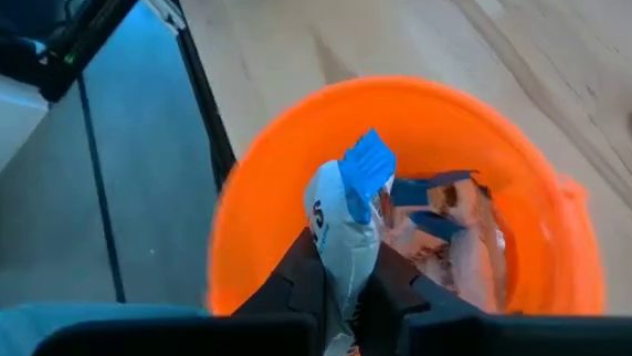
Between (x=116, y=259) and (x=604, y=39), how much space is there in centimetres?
208.8

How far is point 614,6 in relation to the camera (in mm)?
205

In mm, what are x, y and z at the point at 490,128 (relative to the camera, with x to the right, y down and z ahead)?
(60, -17, 124)

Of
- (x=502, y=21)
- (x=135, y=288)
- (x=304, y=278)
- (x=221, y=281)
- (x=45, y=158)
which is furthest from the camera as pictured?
(x=45, y=158)

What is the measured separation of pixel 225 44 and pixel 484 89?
256 millimetres

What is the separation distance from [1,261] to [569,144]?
11.399ft

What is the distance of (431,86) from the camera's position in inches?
5.20

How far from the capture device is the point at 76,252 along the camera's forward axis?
2.05 m

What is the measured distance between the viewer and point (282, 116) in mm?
166

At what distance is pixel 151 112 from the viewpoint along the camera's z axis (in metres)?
1.85

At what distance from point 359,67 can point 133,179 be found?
1860mm

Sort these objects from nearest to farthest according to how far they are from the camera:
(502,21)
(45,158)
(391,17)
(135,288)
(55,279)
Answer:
(502,21)
(391,17)
(135,288)
(55,279)
(45,158)

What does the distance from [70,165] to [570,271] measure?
2.70m

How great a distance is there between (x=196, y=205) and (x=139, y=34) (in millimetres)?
1169

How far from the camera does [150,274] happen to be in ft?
5.49

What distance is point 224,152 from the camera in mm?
346

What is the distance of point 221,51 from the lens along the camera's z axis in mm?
372

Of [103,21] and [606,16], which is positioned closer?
[606,16]

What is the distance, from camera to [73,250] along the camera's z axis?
6.777 ft

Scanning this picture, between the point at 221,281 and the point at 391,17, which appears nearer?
the point at 221,281

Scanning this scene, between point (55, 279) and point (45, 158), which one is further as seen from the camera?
point (45, 158)

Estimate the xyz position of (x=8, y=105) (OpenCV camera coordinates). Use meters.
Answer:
(-2.056, -0.483, 2.326)

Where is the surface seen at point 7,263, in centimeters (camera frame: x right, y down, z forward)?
(-223.3, 61.9, 250.2)
